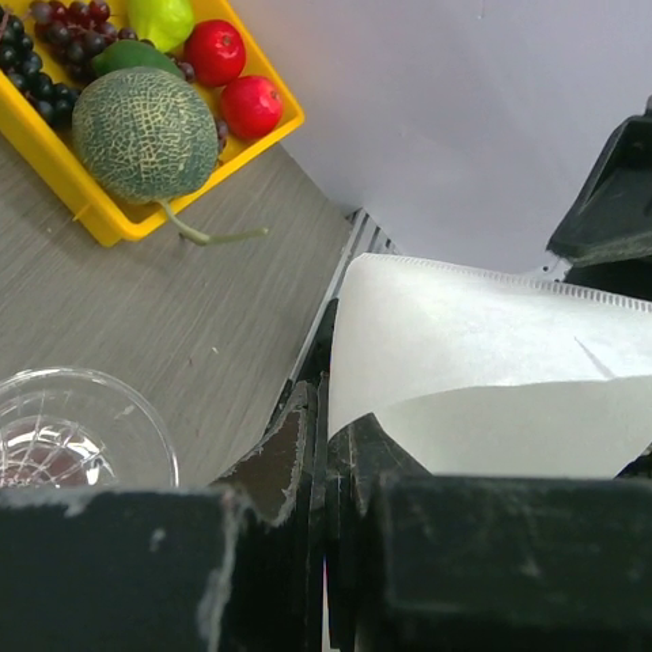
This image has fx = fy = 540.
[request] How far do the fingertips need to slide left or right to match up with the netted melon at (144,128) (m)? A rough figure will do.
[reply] 0.15 m left
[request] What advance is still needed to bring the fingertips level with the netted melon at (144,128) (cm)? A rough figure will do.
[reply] 31 cm
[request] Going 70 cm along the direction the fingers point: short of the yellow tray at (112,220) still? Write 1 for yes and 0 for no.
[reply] 0
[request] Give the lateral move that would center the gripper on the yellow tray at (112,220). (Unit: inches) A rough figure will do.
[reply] 8 in left
